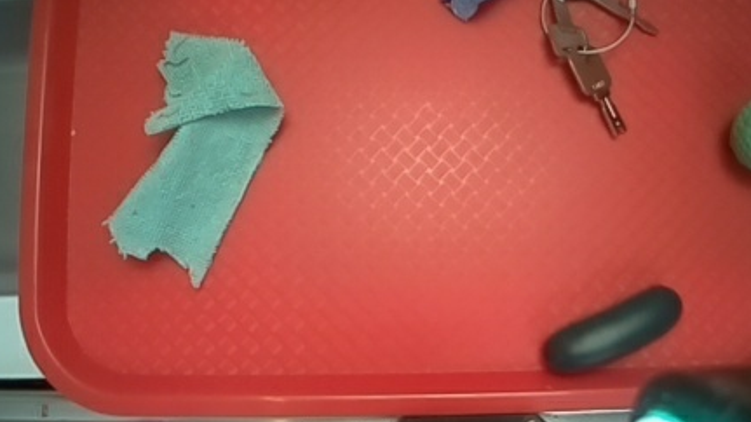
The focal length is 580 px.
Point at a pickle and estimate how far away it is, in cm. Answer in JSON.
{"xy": [615, 332], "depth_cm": 28.1}
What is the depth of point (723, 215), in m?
0.310
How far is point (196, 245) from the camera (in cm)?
30.1
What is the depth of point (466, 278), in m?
0.306
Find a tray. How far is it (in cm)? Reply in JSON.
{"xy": [417, 361], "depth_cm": 30.1}
